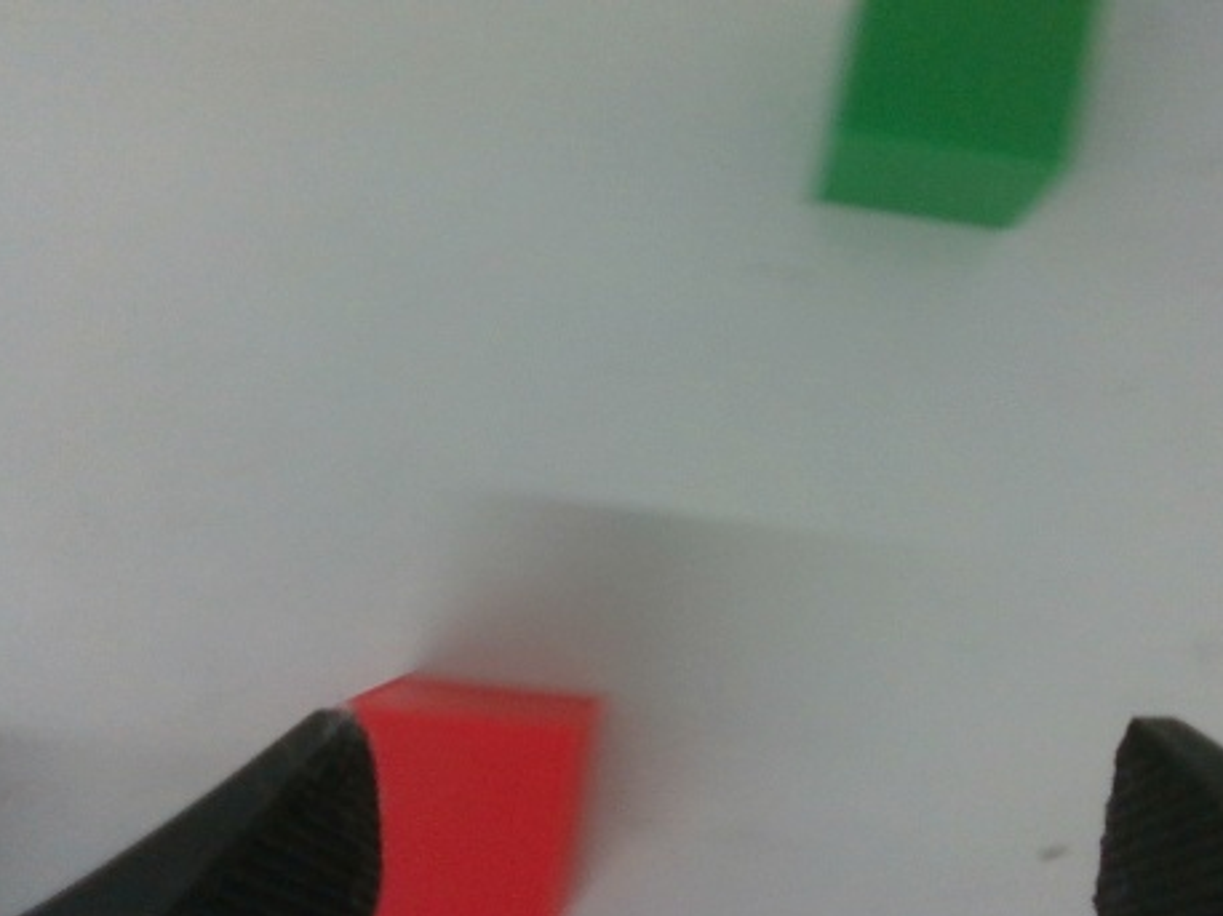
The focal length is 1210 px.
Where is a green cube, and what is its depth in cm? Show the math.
Position in the image: (949, 148)
Opposite edges: (846, 79), (1072, 121)
Size in pixels = sqrt((1072 - 846)^2 + (121 - 79)^2) = 230 px
True size ≈ 4.6 cm
Distance = focal length * true size / size in pixels = 1210 * 4.6 / 230 = 24.2 cm
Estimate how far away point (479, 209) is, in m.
0.31
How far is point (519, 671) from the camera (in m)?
0.30
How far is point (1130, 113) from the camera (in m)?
0.31
